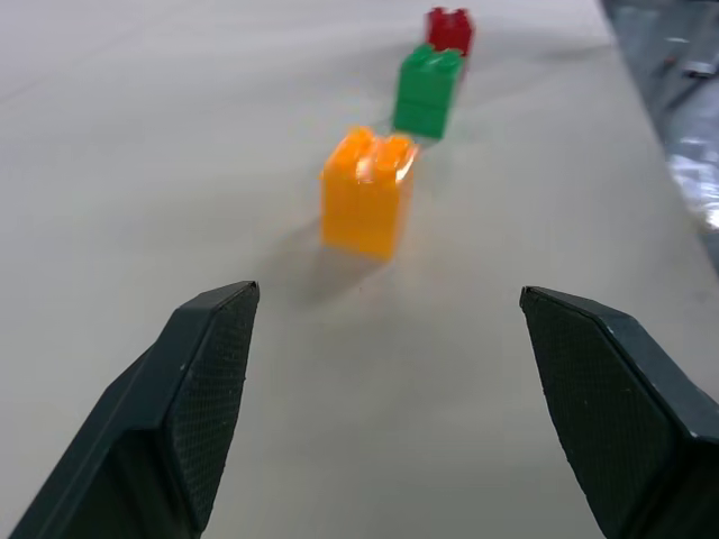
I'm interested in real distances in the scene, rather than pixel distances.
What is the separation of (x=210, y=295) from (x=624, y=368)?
74 mm

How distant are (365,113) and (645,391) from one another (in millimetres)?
233

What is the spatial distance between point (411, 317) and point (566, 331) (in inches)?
3.03

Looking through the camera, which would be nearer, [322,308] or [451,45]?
[322,308]

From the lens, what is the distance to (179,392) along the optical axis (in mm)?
61

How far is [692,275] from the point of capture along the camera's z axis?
0.567 feet

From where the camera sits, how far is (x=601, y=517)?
6.9 cm

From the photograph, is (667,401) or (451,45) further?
(451,45)

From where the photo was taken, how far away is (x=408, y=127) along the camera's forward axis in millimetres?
246

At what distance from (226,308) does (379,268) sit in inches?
3.97

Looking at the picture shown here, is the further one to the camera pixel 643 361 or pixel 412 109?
pixel 412 109

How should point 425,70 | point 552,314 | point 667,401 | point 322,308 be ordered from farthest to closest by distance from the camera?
point 425,70, point 322,308, point 552,314, point 667,401

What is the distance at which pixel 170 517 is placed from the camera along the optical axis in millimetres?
63

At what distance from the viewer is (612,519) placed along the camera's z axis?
0.066 metres

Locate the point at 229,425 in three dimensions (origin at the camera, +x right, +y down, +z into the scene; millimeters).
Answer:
(-23, 28, 79)

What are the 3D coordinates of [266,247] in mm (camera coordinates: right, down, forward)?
(-38, -10, 182)

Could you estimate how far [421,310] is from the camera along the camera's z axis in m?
0.159

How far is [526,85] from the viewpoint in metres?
0.292

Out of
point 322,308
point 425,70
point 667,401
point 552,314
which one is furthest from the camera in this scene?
point 425,70

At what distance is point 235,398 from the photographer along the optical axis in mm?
82

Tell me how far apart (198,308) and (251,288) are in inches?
0.85

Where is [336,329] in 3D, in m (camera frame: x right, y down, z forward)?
(-0.008, 0.020, 0.152)

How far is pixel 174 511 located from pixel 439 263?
132 millimetres
